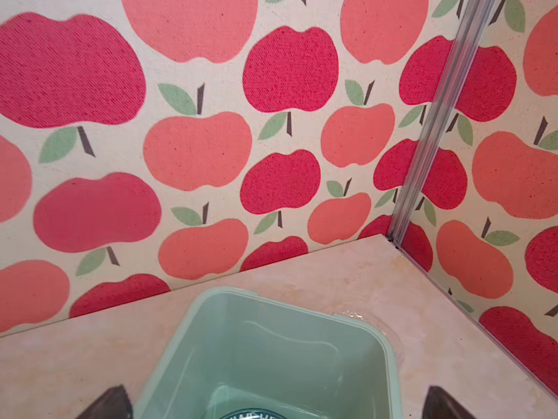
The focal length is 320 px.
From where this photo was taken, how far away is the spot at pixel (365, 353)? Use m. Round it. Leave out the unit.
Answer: 0.40
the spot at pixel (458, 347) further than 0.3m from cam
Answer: yes
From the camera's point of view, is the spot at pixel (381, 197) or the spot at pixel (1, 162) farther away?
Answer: spot at pixel (381, 197)
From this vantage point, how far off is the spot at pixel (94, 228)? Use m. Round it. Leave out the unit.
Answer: 0.54
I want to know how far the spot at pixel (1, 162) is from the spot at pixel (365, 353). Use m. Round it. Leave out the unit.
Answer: 0.54
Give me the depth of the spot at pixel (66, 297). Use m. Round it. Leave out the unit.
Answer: 0.57
